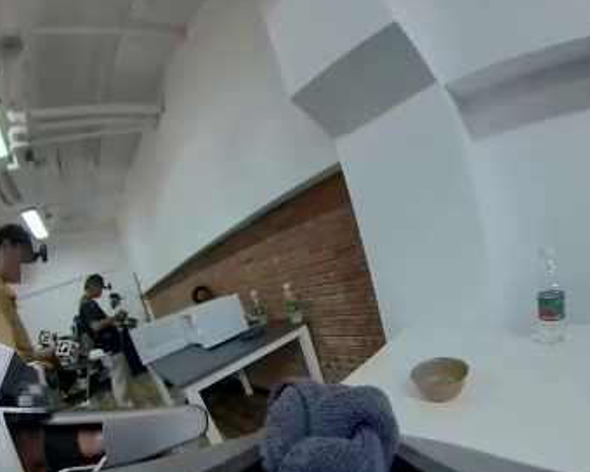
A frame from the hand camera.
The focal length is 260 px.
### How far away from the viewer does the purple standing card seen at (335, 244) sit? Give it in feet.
no purple standing card in view

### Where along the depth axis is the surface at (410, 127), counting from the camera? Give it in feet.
2.4

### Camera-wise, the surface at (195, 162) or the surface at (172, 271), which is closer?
surface at (195, 162)

